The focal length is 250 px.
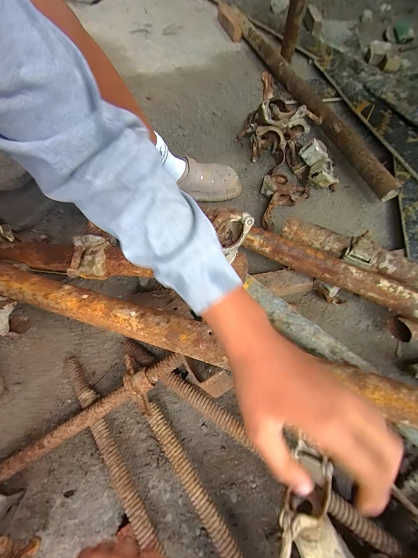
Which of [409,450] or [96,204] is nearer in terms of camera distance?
[96,204]

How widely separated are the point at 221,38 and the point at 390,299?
1241 mm

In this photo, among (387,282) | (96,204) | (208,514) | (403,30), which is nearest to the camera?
(96,204)

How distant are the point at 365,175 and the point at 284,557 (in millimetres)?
769

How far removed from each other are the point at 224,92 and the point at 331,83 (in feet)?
1.213

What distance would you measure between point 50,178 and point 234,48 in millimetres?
1169

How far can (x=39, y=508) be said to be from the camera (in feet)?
1.329

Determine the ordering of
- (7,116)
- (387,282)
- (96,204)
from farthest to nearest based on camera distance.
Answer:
(387,282) > (96,204) > (7,116)

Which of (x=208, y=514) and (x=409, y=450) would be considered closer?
(x=208, y=514)

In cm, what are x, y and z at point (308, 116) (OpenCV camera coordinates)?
(27.2, -44.1, 67.3)

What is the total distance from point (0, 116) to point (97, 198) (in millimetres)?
86

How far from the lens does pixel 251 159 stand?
73.0cm

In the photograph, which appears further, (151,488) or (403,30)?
(403,30)

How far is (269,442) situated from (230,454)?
29.9 centimetres

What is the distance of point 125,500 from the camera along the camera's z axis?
1.222ft

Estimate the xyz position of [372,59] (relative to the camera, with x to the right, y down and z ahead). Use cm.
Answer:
(59.4, -80.0, 89.8)

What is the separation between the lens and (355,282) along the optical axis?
0.421 meters

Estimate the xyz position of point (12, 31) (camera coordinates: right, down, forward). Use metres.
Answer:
(-0.128, -0.161, 0.160)

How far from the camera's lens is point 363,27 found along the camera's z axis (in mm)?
957

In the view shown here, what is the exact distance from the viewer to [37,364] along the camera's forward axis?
19.80 inches

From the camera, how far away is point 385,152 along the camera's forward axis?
2.304 feet

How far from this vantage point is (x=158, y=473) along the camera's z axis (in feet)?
1.383

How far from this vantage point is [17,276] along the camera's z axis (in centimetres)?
39.2
